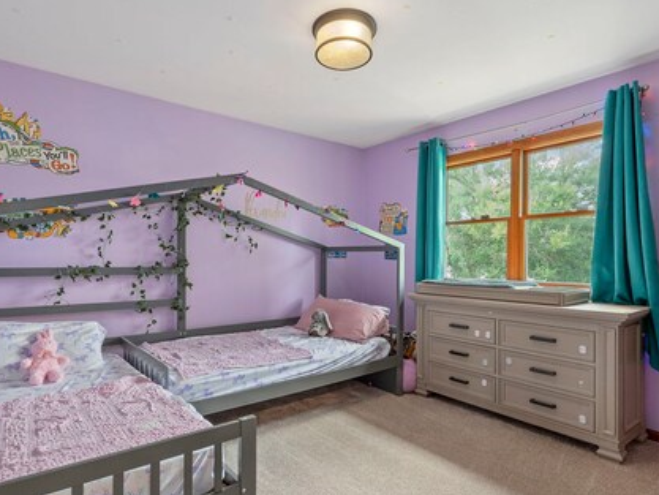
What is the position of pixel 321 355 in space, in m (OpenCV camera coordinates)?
(-0.06, 0.78, 2.91)

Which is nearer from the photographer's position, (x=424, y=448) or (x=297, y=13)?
(x=297, y=13)

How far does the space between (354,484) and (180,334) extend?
1.75 metres

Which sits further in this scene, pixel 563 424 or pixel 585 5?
pixel 563 424

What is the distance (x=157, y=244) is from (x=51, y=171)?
2.76 feet

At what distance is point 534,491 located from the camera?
206 centimetres

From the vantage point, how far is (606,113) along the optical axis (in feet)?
9.20

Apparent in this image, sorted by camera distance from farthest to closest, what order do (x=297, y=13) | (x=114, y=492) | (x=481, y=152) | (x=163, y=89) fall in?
(x=481, y=152) → (x=163, y=89) → (x=297, y=13) → (x=114, y=492)

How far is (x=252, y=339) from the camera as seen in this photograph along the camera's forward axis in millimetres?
3191

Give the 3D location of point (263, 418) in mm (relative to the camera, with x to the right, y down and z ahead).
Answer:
(-478, 1214, 2843)

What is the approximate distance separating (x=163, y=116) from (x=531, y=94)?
2.83 m

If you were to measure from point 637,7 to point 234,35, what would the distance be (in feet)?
6.67

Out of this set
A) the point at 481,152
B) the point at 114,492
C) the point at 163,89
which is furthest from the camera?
the point at 481,152

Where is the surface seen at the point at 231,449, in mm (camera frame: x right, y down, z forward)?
(-573, 1175, 2308)

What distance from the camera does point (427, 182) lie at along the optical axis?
12.6 ft

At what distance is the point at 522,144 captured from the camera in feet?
11.1

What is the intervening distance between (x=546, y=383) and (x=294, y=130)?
116 inches

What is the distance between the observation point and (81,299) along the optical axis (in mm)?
2748

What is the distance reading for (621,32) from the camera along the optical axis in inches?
92.2

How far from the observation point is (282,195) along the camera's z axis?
110 inches

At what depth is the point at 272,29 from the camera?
7.20ft

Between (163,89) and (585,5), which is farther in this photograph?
(163,89)

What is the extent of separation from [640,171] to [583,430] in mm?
1625
